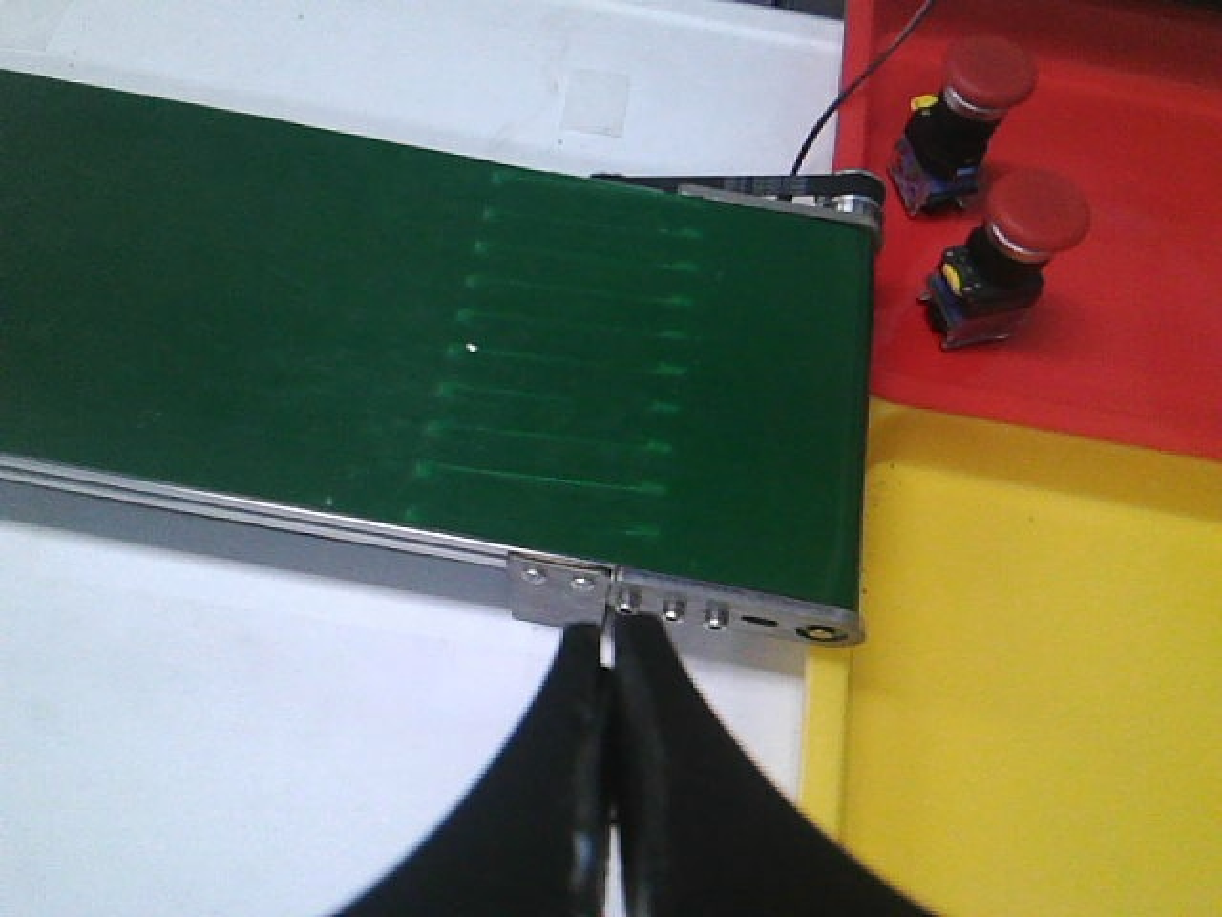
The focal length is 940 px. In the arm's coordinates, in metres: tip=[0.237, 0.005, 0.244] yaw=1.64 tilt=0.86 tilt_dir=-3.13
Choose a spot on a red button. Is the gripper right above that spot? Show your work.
Red button: pixel (990, 71)
Going straight down, the gripper lands at: (580, 859)
Error right in the picture ≈ 0.164 m
Error up in the picture ≈ 0.286 m
Picture right, in the arm's axes = (cos(yaw), sin(yaw)) = (cos(1.64), sin(1.64)) = (-0.069, 0.998)
Picture up, in the arm's axes = (-sin(yaw), cos(yaw)) = (-0.998, -0.069)
Move = error right × picture right + error up × picture up = 0.164 × (-0.069, 0.998) + 0.286 × (-0.998, -0.069) = (-0.297, 0.144) m
Target = tip + move = (0.237, 0.005) + (-0.297, 0.144) = (-0.060, 0.149) m
Distance to move = √((-0.297)² + 0.144²) = 0.330 m
Lined up (within 0.02 m)? 0.330 ≥ 0.02, so no
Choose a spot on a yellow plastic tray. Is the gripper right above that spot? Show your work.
Yellow plastic tray: pixel (1016, 746)
Going straight down, the gripper lands at: (580, 859)
Error right in the picture ≈ 0.158 m
Error up in the picture ≈ 0.036 m
Picture right, in the arm's axes = (cos(yaw), sin(yaw)) = (cos(1.64), sin(1.64)) = (-0.069, 0.998)
Picture up, in the arm's axes = (-sin(yaw), cos(yaw)) = (-0.998, -0.069)
Move = error right × picture right + error up × picture up = 0.158 × (-0.069, 0.998) + 0.036 × (-0.998, -0.069) = (-0.047, 0.155) m
Target = tip + move = (0.237, 0.005) + (-0.047, 0.155) = (0.190, 0.160) m
Distance to move = √((-0.047)² + 0.155²) = 0.162 m
Lined up (within 0.02 m)? 0.162 ≥ 0.02, so no
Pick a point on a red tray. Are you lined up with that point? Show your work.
Red tray: pixel (1114, 358)
Going straight down, the gripper lands at: (580, 859)
Error right in the picture ≈ 0.234 m
Error up in the picture ≈ 0.200 m
Picture right, in the arm's axes = (cos(yaw), sin(yaw)) = (cos(1.64), sin(1.64)) = (-0.069, 0.998)
Picture up, in the arm's axes = (-sin(yaw), cos(yaw)) = (-0.998, -0.069)
Move = error right × picture right + error up × picture up = 0.234 × (-0.069, 0.998) + 0.200 × (-0.998, -0.069) = (-0.216, 0.220) m
Target = tip + move = (0.237, 0.005) + (-0.216, 0.220) = (0.021, 0.225) m
Distance to move = √((-0.216)² + 0.220²) = 0.308 m
Lined up (within 0.02 m)? 0.308 ≥ 0.02, so no
